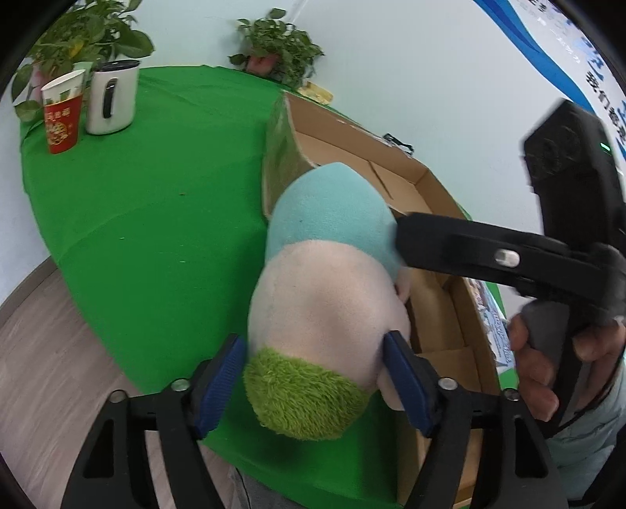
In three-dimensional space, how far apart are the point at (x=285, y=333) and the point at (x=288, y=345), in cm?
0.6
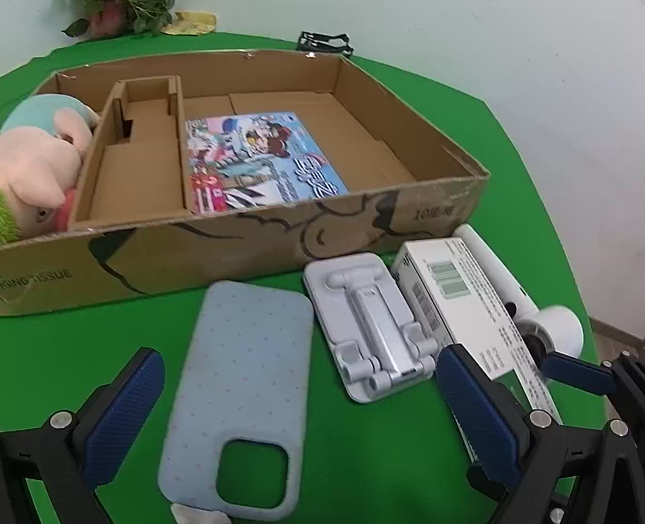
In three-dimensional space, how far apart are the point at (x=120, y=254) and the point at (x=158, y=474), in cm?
12.4
